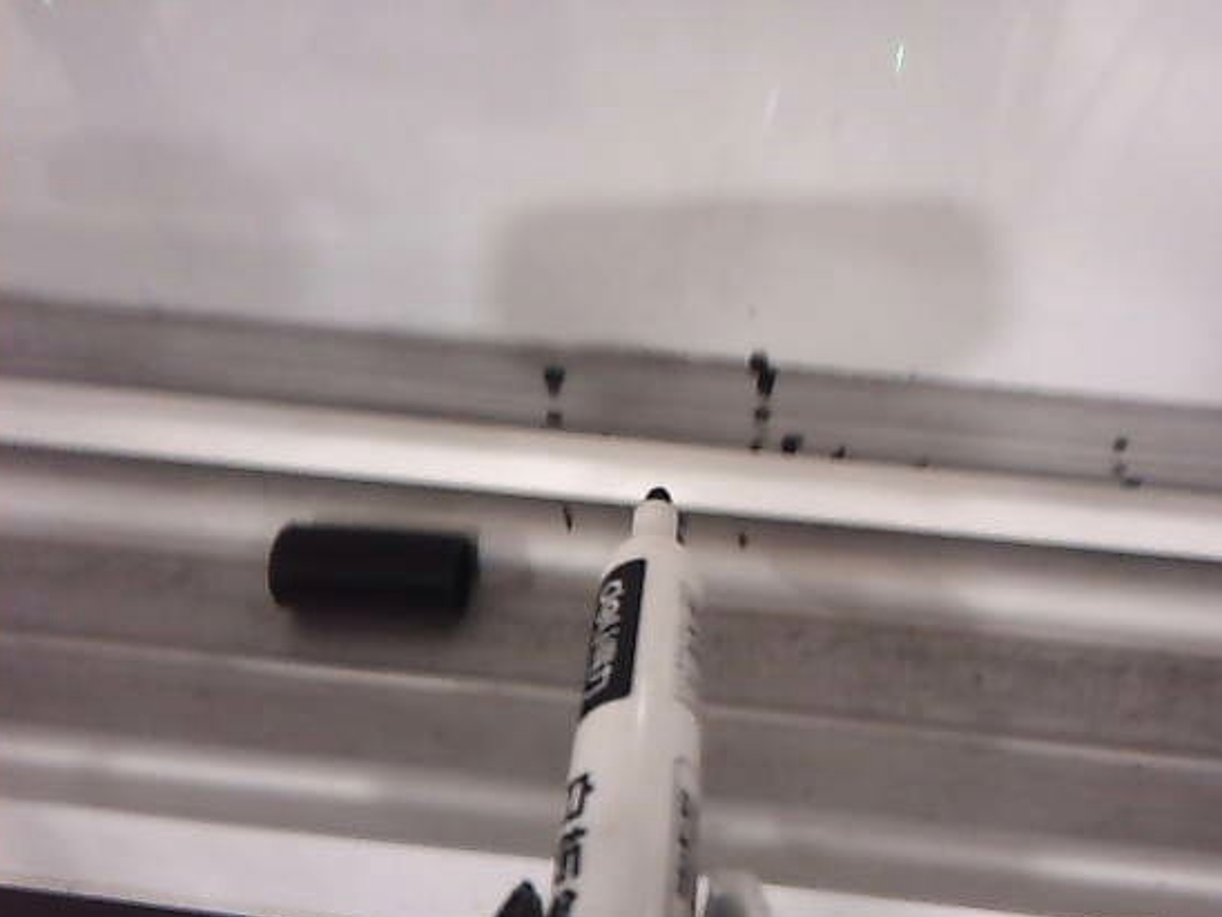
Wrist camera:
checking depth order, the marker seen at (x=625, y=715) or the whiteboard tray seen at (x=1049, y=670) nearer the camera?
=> The marker is the nearer one.
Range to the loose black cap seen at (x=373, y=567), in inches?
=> Close to 6.9 inches.
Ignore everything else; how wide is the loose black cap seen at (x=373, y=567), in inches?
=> Best guess: 0.6 inches.
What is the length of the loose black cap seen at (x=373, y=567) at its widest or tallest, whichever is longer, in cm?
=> Estimated 3.6 centimeters.
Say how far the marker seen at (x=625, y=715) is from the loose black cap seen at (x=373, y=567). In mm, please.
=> About 78 millimeters apart.
